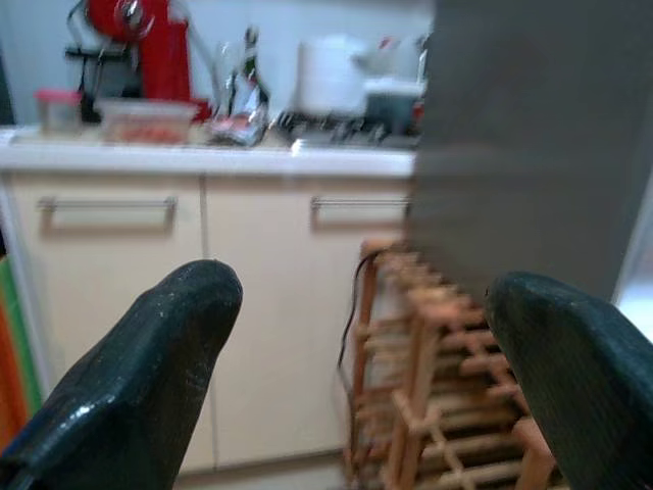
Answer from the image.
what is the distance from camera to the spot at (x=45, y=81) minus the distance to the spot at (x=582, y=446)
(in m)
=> 0.878 m, approximately.
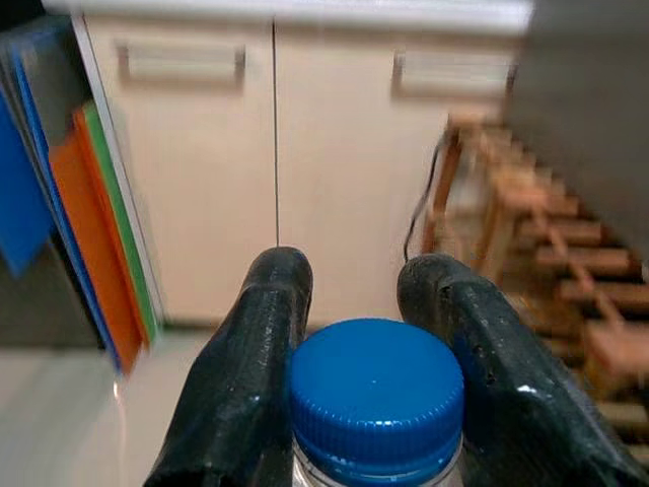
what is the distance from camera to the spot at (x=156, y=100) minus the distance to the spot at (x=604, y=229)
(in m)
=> 0.258 m, approximately.
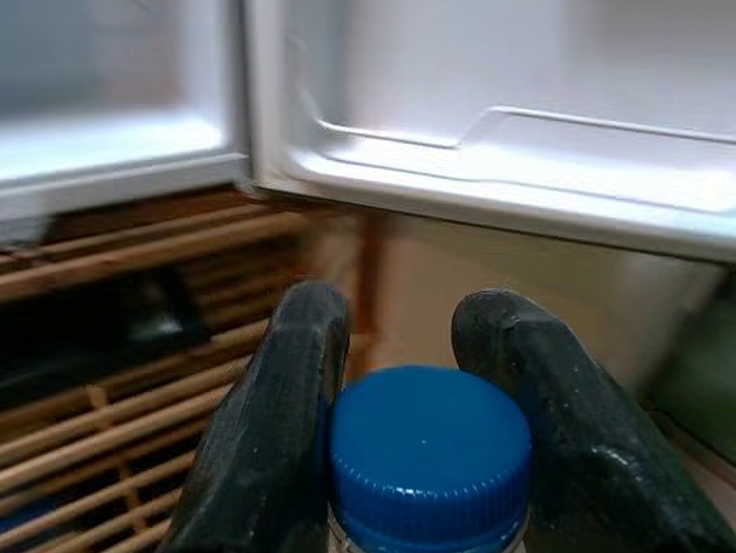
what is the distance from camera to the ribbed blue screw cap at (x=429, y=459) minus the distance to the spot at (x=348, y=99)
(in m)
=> -0.279 m, approximately.
